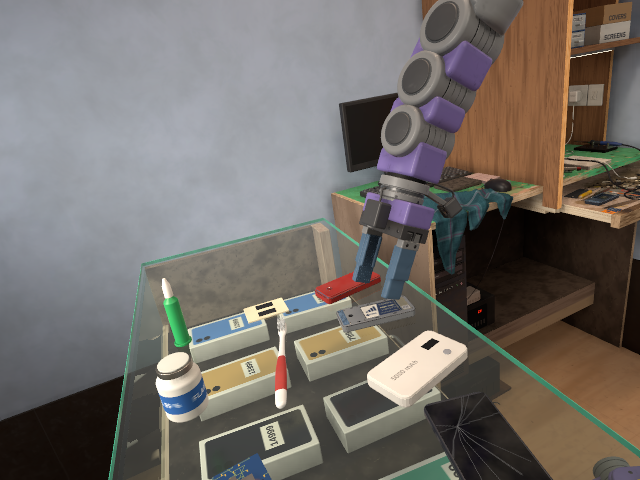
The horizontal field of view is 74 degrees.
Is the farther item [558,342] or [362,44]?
[558,342]

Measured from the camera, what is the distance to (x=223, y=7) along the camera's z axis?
1.384 meters

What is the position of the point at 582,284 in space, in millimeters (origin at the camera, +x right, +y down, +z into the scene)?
(1226, 208, 1972)

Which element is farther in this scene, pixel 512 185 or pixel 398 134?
pixel 512 185

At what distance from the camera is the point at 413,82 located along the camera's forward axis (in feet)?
1.784

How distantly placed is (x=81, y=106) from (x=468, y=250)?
1.761 metres

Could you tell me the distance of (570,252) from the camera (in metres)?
2.048

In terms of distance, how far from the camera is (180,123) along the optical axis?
4.666 ft

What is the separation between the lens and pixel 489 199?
135.2 cm

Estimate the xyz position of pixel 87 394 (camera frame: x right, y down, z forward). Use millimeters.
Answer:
(-840, 558, 1524)

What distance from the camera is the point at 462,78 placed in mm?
532

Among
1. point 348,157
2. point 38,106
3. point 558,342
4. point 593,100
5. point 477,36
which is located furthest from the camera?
point 558,342

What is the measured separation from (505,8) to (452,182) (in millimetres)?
1087

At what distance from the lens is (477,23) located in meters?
0.507

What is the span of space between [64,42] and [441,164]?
3.996 ft

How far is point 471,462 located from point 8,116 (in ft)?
4.748

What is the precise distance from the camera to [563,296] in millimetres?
1904

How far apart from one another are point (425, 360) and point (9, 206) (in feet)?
4.392

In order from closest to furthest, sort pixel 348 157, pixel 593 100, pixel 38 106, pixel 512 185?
pixel 38 106 < pixel 512 185 < pixel 348 157 < pixel 593 100

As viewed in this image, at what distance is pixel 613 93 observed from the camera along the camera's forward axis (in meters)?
1.698

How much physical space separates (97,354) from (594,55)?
2.229 meters

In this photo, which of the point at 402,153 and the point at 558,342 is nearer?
the point at 402,153

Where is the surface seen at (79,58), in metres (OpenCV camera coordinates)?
(-0.716, -0.540, 1.256)
